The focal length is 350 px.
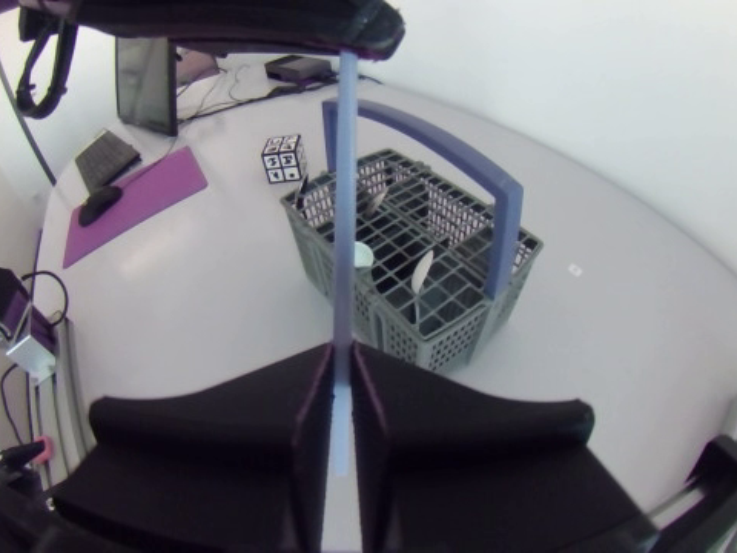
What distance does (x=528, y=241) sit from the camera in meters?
0.28

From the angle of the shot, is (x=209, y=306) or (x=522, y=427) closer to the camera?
(x=522, y=427)

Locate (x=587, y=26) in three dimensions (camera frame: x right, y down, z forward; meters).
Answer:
(0.380, -0.409, 0.387)

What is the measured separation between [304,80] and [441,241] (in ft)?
2.81

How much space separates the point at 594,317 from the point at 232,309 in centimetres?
44.2

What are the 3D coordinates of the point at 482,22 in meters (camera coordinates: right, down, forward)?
(0.242, -0.507, 0.541)

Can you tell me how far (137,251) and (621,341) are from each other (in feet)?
2.35

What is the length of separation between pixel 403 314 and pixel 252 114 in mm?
794

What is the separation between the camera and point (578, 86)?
47.9 cm

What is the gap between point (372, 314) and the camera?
0.953ft

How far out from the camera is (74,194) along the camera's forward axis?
679 millimetres

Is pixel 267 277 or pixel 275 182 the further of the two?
pixel 275 182

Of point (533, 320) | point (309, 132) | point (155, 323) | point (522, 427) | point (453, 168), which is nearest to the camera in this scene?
point (522, 427)

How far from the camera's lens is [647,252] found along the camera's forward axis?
0.41m

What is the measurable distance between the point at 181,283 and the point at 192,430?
469mm

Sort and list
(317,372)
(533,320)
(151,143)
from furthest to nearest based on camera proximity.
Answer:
(151,143)
(533,320)
(317,372)

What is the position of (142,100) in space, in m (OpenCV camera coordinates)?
(-0.698, -0.542, 0.815)

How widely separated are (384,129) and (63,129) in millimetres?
2512

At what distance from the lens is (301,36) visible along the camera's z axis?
6.5 cm

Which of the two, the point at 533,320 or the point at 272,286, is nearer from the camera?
the point at 533,320

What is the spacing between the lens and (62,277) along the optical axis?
0.47 metres

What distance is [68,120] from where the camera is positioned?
1599 millimetres

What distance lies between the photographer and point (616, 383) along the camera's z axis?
0.30 meters
